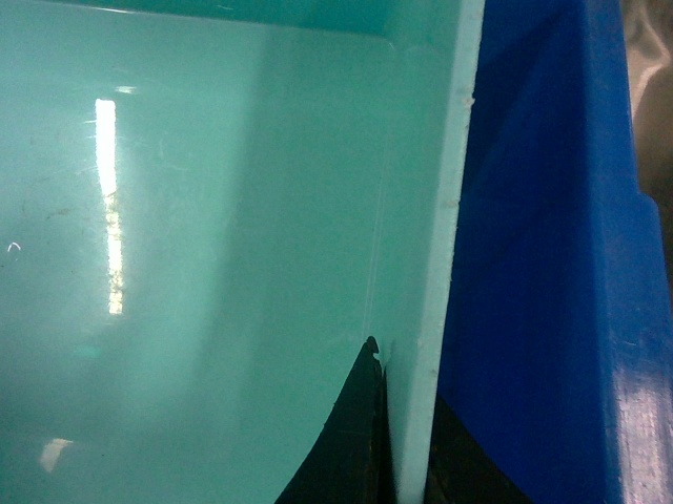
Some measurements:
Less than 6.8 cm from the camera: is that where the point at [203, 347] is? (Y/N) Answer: N
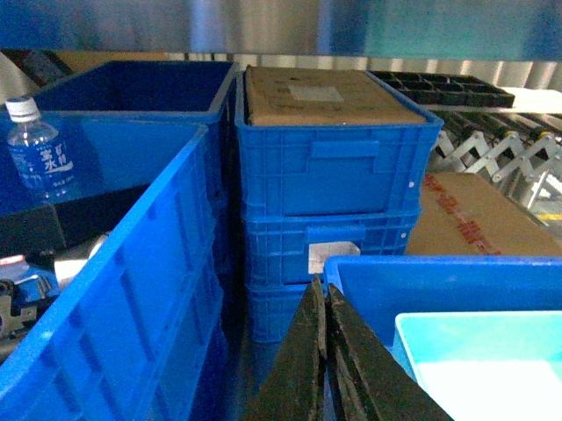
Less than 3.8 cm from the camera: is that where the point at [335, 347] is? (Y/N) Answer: N
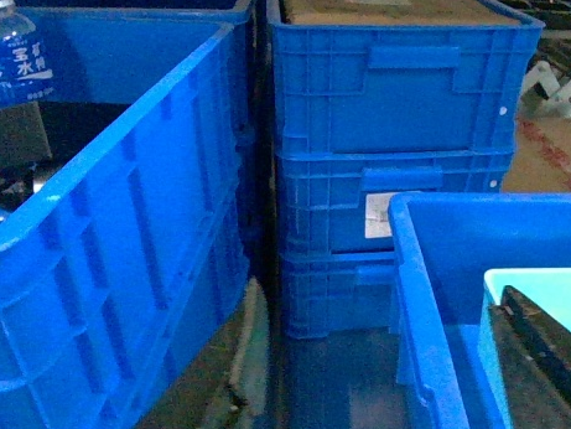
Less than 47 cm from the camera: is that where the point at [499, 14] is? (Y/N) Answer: N
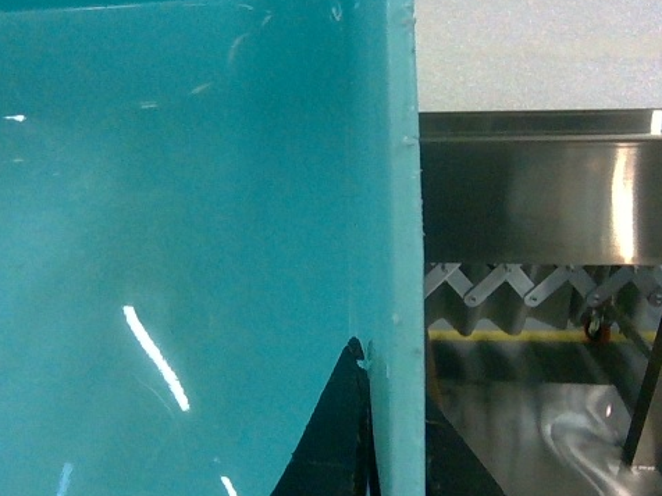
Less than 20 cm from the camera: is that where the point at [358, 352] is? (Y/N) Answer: Y
